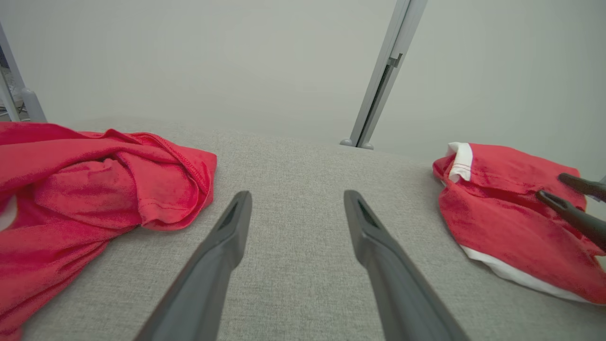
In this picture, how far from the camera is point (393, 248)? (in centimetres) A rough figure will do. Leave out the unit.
7

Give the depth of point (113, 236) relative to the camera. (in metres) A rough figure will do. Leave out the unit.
0.16

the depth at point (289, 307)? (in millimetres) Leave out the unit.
159

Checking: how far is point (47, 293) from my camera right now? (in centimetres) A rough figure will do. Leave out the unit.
13

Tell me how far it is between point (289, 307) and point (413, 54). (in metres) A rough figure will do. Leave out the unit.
0.68

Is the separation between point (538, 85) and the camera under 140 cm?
yes

